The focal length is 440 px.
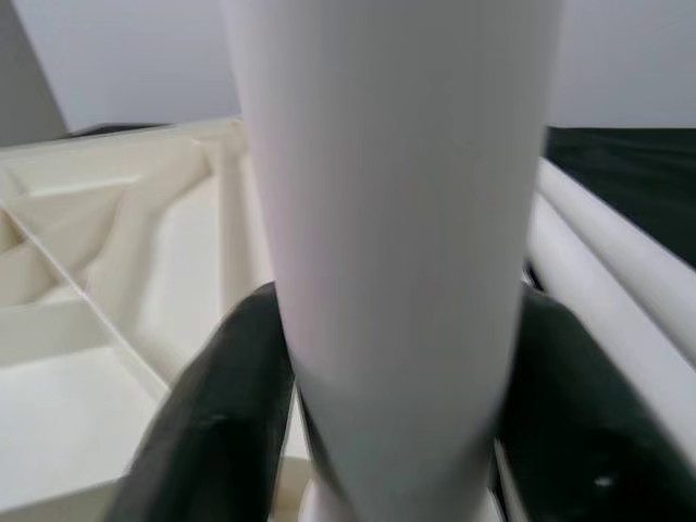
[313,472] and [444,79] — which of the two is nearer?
[444,79]

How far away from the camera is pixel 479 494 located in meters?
0.070

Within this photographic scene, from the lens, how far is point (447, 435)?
0.204 ft

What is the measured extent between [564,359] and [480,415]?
0.046 ft

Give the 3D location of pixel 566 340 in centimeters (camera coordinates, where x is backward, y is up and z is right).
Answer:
(-6.3, -1.2, 3.1)

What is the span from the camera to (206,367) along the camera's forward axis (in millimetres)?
62

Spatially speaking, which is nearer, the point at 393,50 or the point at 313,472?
the point at 393,50

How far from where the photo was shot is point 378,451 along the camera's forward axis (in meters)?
0.064

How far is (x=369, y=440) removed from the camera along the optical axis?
6.4 centimetres

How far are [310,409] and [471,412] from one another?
0.023m

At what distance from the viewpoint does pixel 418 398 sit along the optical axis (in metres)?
0.059

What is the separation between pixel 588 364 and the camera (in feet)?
0.196

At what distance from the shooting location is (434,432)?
0.202ft

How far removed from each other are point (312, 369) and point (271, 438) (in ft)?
0.036

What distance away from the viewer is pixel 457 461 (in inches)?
2.56

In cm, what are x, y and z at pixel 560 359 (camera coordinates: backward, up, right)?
(-6.0, -1.4, 2.9)

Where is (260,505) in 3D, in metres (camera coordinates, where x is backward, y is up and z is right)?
(-0.063, -0.035, -0.012)

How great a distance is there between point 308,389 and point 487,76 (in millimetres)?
48
